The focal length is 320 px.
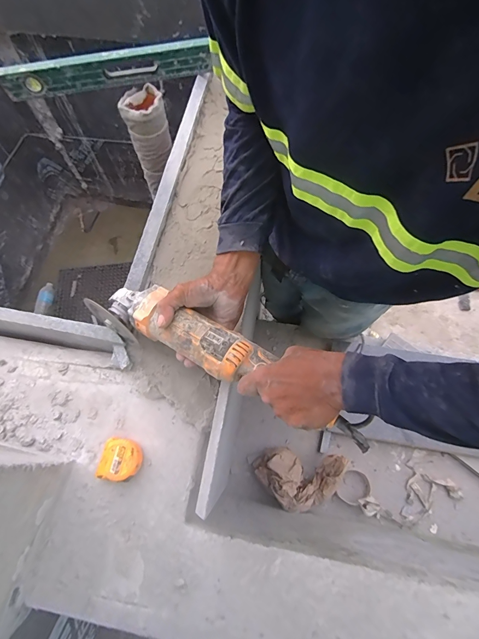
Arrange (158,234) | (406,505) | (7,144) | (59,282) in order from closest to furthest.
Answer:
(158,234), (406,505), (7,144), (59,282)

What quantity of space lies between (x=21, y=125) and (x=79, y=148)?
26.4cm

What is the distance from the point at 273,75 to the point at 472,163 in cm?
14.6

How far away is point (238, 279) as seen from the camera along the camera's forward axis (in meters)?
0.450

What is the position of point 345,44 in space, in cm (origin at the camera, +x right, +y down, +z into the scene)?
(5.9, -15.4, 18.1)

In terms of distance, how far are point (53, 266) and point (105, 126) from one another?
0.831 m

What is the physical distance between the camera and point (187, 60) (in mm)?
700

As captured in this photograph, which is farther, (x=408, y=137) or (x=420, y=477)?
(x=420, y=477)

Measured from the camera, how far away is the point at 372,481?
0.784 metres

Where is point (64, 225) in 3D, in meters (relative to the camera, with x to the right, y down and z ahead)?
(-1.076, -0.576, 1.985)

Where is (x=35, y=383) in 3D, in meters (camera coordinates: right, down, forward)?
(-0.355, 0.111, 0.562)

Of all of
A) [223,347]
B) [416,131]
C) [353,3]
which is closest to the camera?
[353,3]

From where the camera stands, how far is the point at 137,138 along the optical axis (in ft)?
2.443

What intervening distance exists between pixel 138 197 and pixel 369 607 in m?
2.101

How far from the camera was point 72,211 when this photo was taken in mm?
2017

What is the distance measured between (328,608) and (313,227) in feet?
1.629

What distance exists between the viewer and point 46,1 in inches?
43.98

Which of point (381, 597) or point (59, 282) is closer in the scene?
point (381, 597)

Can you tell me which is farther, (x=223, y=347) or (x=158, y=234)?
(x=158, y=234)

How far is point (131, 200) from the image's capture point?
2.045m

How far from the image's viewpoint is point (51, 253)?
1925 millimetres

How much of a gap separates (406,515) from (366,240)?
0.746 m

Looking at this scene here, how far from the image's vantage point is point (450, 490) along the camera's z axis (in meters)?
0.771
